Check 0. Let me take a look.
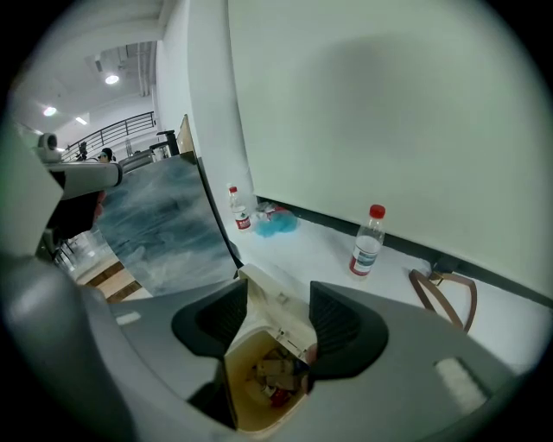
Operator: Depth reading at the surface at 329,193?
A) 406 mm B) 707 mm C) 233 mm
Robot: A
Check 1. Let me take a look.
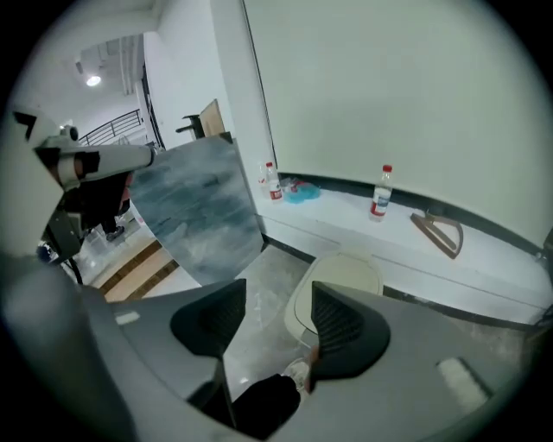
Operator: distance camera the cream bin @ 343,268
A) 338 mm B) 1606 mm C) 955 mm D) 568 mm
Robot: A
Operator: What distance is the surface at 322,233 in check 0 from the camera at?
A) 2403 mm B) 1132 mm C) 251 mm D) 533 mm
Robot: D
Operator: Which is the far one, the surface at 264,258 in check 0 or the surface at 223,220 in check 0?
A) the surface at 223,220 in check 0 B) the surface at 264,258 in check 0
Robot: A
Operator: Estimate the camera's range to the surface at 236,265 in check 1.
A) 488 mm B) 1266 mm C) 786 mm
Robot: C
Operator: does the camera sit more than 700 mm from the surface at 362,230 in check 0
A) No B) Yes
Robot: A
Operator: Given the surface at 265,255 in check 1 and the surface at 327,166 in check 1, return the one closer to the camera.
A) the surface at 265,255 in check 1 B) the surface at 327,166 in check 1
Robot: B
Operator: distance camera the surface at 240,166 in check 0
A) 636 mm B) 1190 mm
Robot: A
